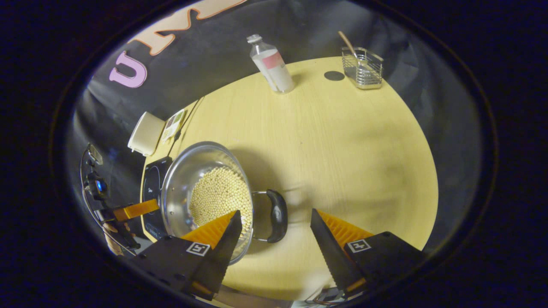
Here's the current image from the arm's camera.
Input: Estimate the camera's range to the small bottle @ x=272, y=64. Report lengths in inches. Leave out the unit.
Output: 9.3
Input: Which one is closer to the lens, the spot at pixel x=350, y=170 or the pot @ x=184, y=179, in this image?
Output: spot at pixel x=350, y=170
Input: What's the distance to the spot at pixel x=230, y=244 from the camera position in inches? Leave out the unit.
Output: 3.7
Input: Which is at a greater distance from the camera, the spot at pixel x=218, y=119 or the spot at pixel x=242, y=191?
Output: spot at pixel x=218, y=119
